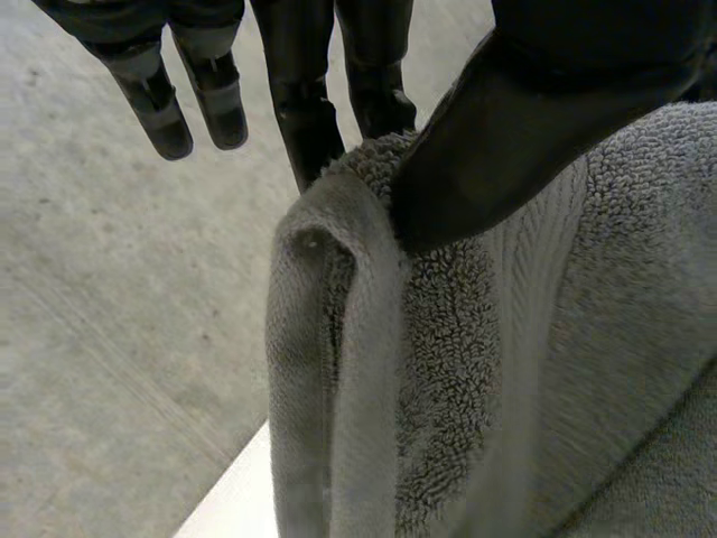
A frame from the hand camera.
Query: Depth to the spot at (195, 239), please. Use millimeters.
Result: It's about 667 millimeters away.
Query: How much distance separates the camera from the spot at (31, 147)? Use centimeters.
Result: Close to 57.5 centimeters.
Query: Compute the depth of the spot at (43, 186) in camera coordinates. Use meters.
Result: It's about 0.572 meters away.
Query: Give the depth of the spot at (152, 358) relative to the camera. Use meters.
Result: Around 0.594 meters.
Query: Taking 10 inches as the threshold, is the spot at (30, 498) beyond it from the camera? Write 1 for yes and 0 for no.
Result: 1
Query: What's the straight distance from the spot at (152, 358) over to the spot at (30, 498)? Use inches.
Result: It's about 7.6 inches.
